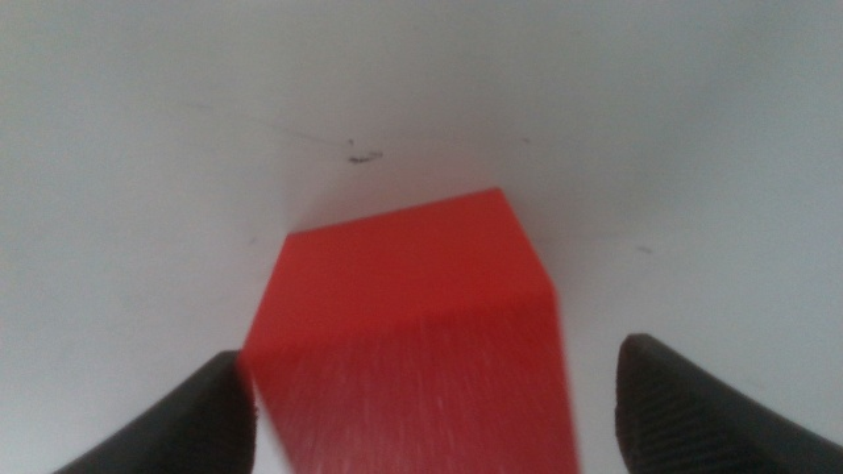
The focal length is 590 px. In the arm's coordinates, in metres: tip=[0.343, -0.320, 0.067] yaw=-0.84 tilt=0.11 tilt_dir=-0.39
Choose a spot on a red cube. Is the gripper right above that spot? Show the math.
Red cube: pixel (422, 331)
Going straight down, the gripper lands at: (446, 383)
Error right in the picture ≈ -0.006 m
Error up in the picture ≈ 0.022 m
Picture right, in the arm's axes = (cos(yaw), sin(yaw)) = (cos(-0.84), sin(-0.84)) = (0.667, -0.745)
Picture up, in the arm's axes = (-sin(yaw), cos(yaw)) = (0.745, 0.667)
Move = error right × picture right + error up × picture up = -0.006 × (0.667, -0.745) + 0.022 × (0.745, 0.667) = (0.012, 0.019) m
Target = tip + move = (0.343, -0.320) + (0.012, 0.019) = (0.355, -0.301) m
Length of the move = √(0.012² + 0.019²) = 0.022 m
Lined up (within 0.02 m)? 0.022 ≥ 0.02, so no
